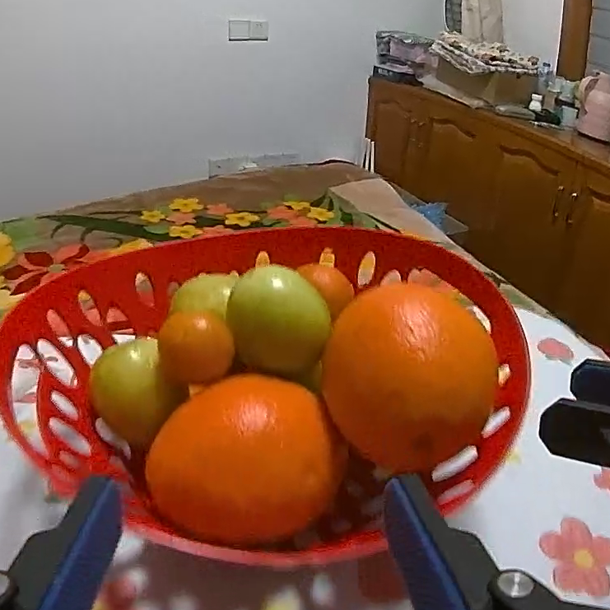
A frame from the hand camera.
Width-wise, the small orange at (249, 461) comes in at 83mm.
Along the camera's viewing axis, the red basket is 295mm out.
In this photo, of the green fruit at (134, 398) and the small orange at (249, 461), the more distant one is the green fruit.
